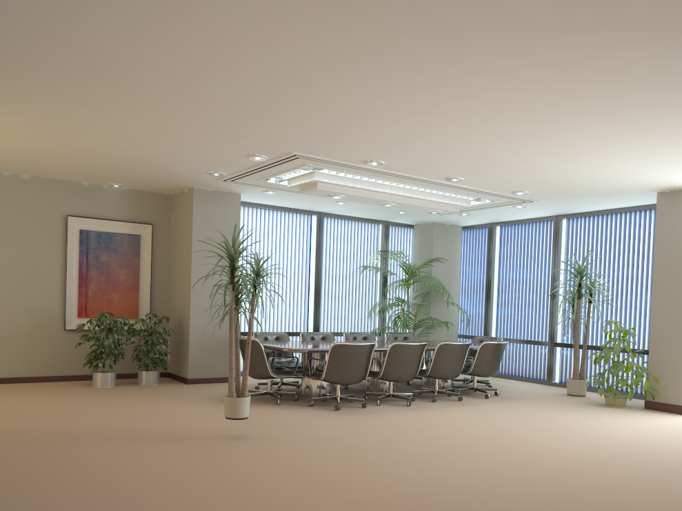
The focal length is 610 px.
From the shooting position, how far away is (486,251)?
1234cm

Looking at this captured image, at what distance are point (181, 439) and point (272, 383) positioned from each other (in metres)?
3.40

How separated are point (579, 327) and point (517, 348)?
140 cm

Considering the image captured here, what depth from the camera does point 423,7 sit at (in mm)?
3674

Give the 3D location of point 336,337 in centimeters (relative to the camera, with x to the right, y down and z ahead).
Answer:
(-8, 160, 1183)

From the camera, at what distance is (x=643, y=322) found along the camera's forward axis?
952cm

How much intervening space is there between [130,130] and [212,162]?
1.46 metres

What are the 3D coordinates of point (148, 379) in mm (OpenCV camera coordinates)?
(-2894, 1856, 8999)

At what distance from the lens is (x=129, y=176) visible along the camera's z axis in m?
8.87

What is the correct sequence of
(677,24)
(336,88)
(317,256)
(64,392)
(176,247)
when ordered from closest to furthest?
(677,24) → (336,88) → (64,392) → (176,247) → (317,256)

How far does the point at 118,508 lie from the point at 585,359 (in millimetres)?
7939

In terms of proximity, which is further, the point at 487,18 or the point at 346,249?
the point at 346,249

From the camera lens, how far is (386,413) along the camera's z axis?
7297 mm

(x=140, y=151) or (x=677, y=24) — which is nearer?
(x=677, y=24)

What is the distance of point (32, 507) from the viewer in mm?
3596

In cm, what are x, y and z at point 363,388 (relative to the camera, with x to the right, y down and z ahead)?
(35, 211, 952)

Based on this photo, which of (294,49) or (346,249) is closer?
(294,49)

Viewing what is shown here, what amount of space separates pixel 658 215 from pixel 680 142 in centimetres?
271

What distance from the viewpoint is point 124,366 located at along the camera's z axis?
9.63m

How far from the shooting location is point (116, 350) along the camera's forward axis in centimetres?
957

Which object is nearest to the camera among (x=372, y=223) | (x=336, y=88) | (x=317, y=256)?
(x=336, y=88)

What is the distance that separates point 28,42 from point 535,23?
3350 millimetres

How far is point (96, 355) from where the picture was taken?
28.3 feet
